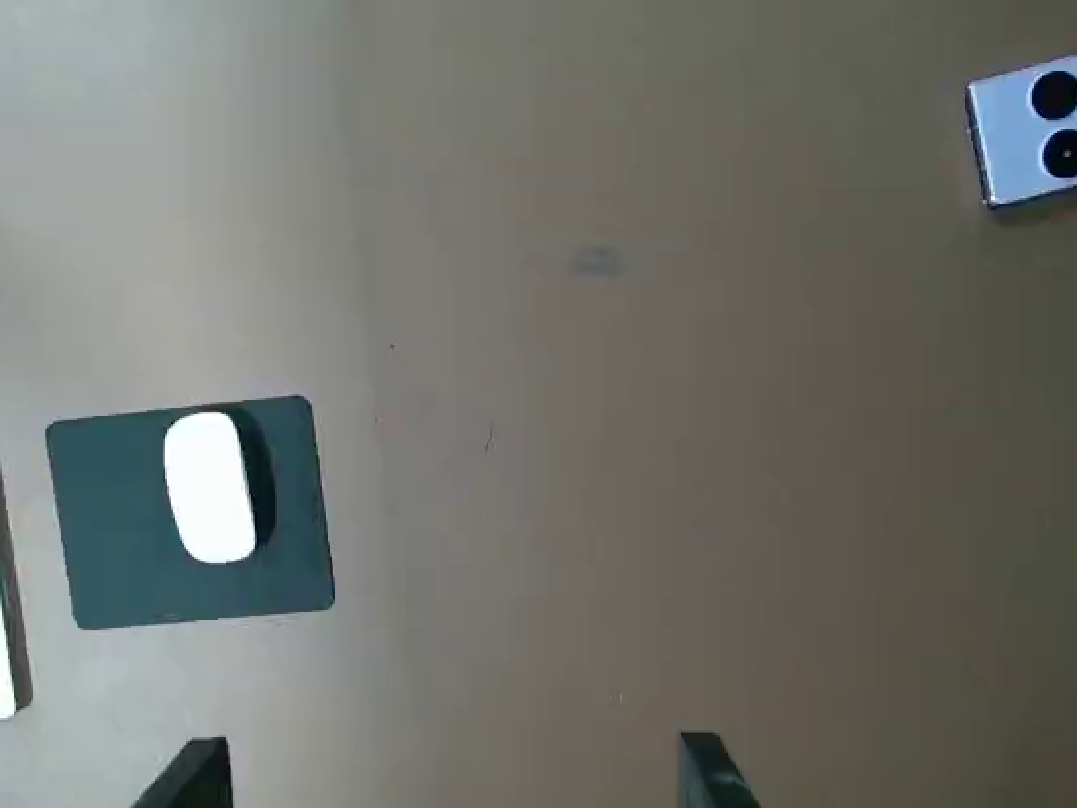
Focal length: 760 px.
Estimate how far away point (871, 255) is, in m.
0.54
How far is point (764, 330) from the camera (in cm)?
55.2
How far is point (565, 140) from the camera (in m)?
0.55
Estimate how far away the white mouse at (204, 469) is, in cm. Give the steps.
Real size ≈ 11.3 cm
Endpoints: (195, 415), (220, 563)
Apparent size = √((220 - 195)² + (563 - 415)²) = 150 px
Distance from the camera = focal length · real size / apparent size = 760 · 11.3 / 150 = 57.3 cm
